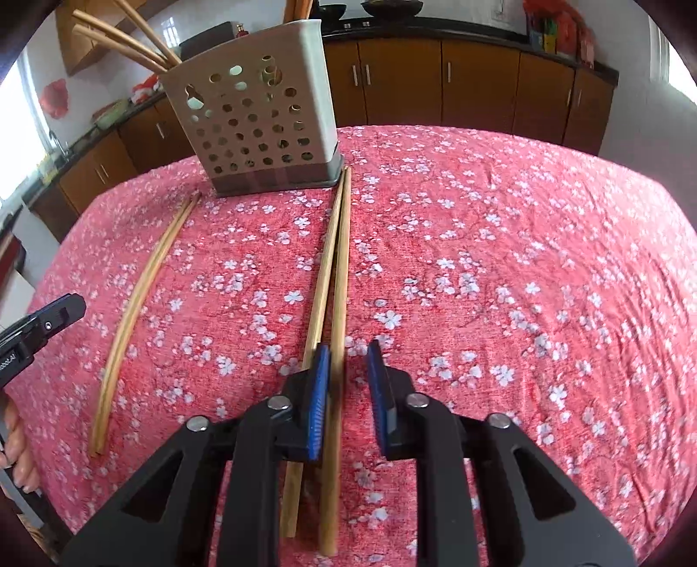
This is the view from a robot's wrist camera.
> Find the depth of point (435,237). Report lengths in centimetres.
17cm
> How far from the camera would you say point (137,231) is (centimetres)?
24cm
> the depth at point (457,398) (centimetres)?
11cm
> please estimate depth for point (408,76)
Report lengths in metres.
0.94m
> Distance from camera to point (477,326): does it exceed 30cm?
no
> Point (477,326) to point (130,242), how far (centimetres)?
34cm
